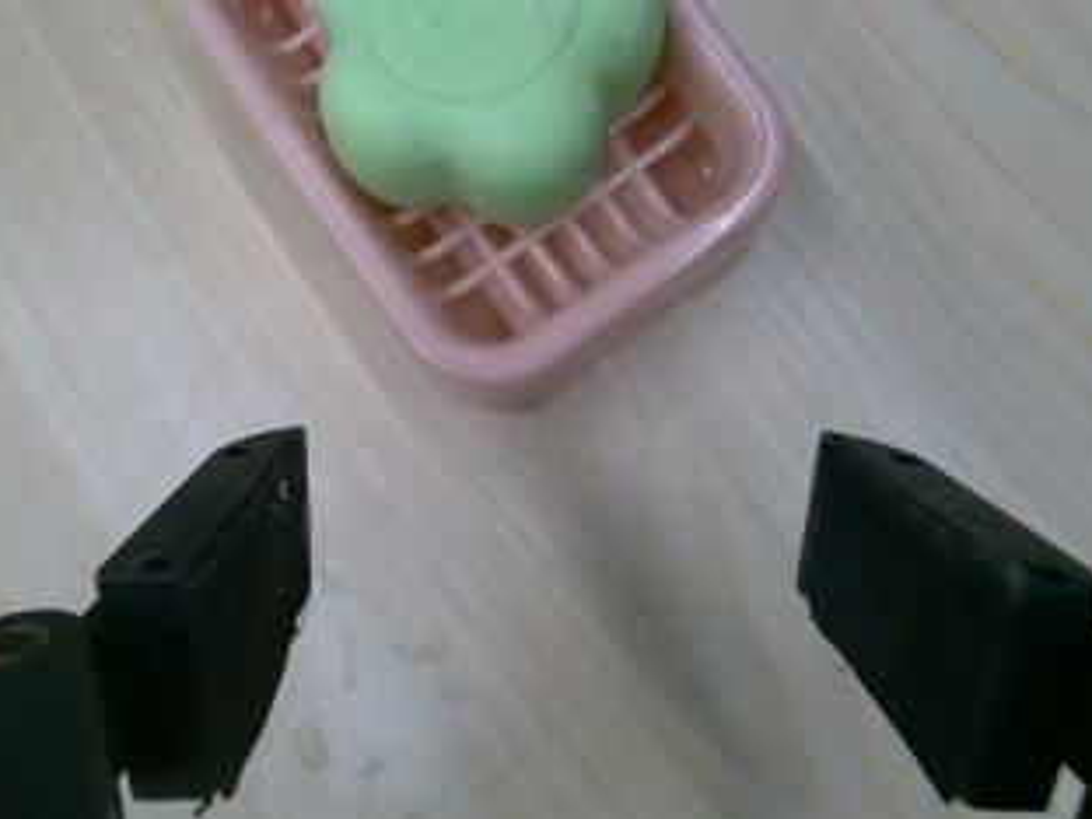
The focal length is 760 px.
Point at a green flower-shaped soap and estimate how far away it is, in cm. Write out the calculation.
Pixel: (474, 89)
Opposite edges: (323, 112), (621, 112)
Apparent span = 621 - 323 = 298 px
Real span ≈ 5.3 cm
Depth = focal length * real span / apparent span = 760 * 5.3 / 298 = 13.5 cm
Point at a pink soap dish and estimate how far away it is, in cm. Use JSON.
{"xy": [512, 302], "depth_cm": 16.3}
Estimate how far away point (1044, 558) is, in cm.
6.6
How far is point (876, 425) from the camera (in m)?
0.17
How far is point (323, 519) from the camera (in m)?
0.18
